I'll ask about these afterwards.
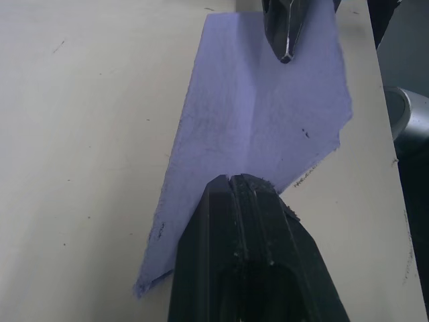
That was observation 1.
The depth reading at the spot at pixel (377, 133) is 4 inches.
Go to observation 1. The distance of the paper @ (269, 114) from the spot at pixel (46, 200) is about 4 inches.
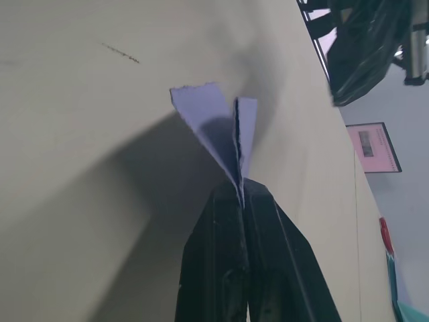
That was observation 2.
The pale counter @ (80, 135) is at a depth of 3 inches.
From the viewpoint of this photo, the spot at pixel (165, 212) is 4 inches away.
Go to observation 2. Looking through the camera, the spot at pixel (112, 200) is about 3 inches away.
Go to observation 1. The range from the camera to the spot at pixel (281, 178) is 4 inches.
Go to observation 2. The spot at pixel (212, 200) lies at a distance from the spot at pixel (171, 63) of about 3 inches.
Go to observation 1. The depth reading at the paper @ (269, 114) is 4 inches.
